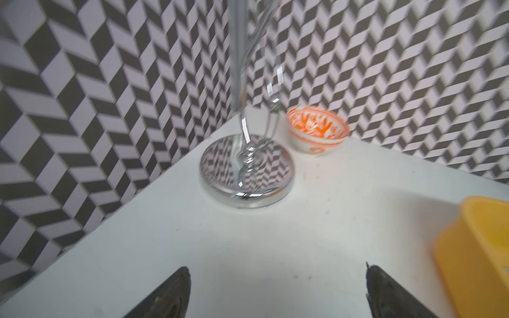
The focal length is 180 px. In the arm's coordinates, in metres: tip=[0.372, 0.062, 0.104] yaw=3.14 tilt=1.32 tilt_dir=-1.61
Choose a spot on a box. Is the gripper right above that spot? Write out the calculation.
Box: at (473, 248)
Going straight down, the gripper lands at: (249, 315)
Offset right in the image ≈ 0.203 m
Offset up in the image ≈ 0.038 m
Image right, in the arm's axes = (cos(yaw), sin(yaw)) = (cos(3.14), sin(3.14)) = (-1.000, 0.002)
Image up, in the arm's axes = (-sin(yaw), cos(yaw)) = (-0.002, -1.000)
Move = offset right × image right + offset up × image up = 0.203 × (-1.000, 0.002) + 0.038 × (-0.002, -1.000) = (-0.203, -0.038) m
Target = tip + move = (0.372, 0.062) + (-0.203, -0.038) = (0.169, 0.024) m
Distance to move = √((-0.203)² + (-0.038)²) = 0.207 m
Lined up (within 0.02 m)? 0.207 ≥ 0.02, so no
